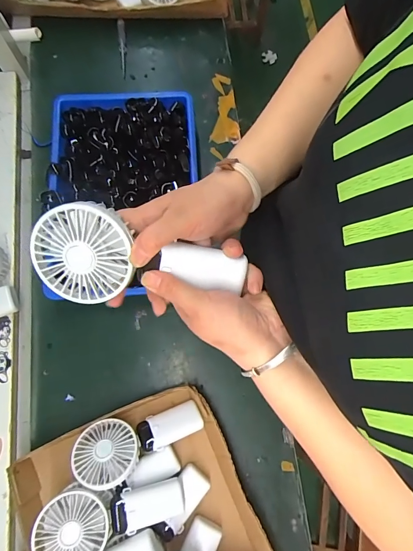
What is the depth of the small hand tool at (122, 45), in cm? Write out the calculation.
Opposite edges: (119, 19), (125, 78)
Real size parallel to the image plane ≈ 12.6 cm
Size in pixels = √((125 − 119)² + (78 − 19)²) = 59 px
Focal length ≈ 330 px
Depth = focal length × real size / size in pixels = 330 × 12.6 / 59 = 70.5 cm
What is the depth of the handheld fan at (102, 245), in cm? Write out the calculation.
Opposite edges: (30, 258), (246, 258)
Real size parallel to the image plane ≈ 19.5 cm
Size in pixels = 246 − 30 = 216 px
Depth = focal length × real size / size in pixels = 330 × 19.5 / 216 = 29.8 cm
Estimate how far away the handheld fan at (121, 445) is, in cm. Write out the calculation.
Opposite edges: (75, 480), (190, 400)
Real size parallel to the image plane ≈ 20.6 cm
Size in pixels = √((190 − 75)² + (480 − 400)²) = 140 px
Depth = focal length × real size / size in pixels = 330 × 20.6 / 140 = 48.6 cm
